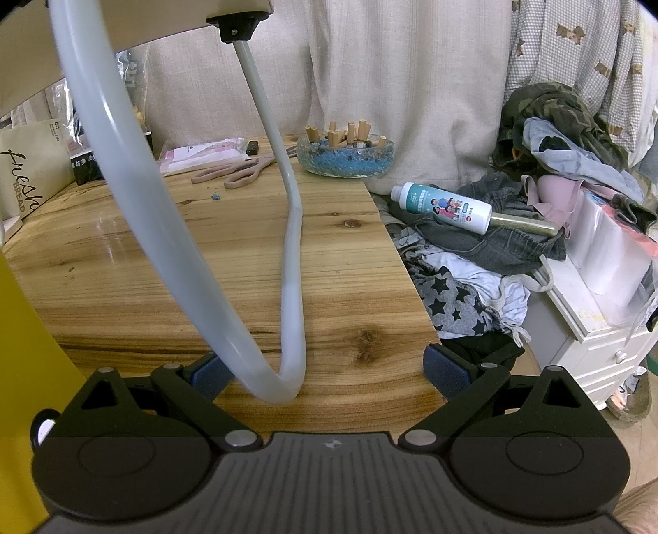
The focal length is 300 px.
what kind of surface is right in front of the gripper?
Light wood tabletop with knots

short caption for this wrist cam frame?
Gripper over a cluttered wooden table

Depth of the white bottle at column 442, row 207 from the viewer? Give it in metres.
About 0.420 m.

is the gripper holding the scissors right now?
No, the scissors are lying towards the back, away from the gripper.

